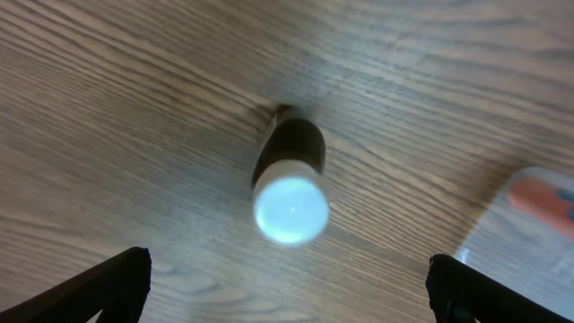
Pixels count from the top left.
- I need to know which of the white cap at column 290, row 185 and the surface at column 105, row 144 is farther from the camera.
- The surface at column 105, row 144 is the farther one.
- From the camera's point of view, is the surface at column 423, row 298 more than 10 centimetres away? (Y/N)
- Y
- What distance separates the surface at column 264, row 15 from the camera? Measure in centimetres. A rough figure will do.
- I'd estimate 19 centimetres.
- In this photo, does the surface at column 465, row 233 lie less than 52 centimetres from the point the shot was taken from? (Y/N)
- Y
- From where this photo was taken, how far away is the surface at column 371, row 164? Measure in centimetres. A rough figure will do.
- It's roughly 22 centimetres from the lens.
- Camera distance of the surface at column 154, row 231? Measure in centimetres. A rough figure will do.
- 23 centimetres, roughly.
